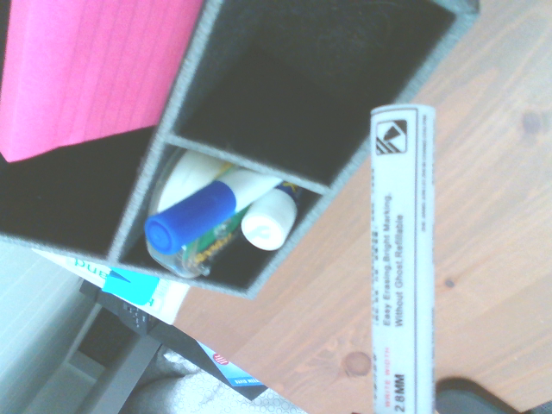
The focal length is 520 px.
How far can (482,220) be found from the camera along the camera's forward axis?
0.299 meters

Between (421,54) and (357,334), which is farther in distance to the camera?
(357,334)

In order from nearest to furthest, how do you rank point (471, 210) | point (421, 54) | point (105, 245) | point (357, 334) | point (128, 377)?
1. point (421, 54)
2. point (105, 245)
3. point (471, 210)
4. point (357, 334)
5. point (128, 377)

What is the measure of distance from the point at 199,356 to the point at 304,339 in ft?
2.089

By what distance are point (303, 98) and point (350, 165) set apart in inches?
2.36

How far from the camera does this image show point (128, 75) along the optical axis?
23.8 cm

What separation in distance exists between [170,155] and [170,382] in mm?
1054

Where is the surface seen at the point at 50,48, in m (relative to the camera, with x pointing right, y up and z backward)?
(-0.083, 0.056, -0.193)

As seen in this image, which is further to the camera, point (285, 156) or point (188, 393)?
point (188, 393)

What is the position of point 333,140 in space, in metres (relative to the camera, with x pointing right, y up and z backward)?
(0.026, 0.028, -0.239)

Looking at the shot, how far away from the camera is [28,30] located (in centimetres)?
18.0

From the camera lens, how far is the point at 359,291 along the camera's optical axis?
0.359 metres

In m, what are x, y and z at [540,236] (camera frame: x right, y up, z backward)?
(0.146, -0.019, -0.294)

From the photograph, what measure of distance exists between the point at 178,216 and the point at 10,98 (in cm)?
8.5

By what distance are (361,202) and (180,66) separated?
17.1cm

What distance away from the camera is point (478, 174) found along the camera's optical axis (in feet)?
0.931

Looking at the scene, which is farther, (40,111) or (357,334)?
(357,334)

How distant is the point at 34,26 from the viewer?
181mm

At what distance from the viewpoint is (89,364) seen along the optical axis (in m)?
2.032

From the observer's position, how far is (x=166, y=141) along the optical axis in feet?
0.639

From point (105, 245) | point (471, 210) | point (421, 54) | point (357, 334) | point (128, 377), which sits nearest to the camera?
point (421, 54)

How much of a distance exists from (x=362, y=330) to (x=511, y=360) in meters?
0.100

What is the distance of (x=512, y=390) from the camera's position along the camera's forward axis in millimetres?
371
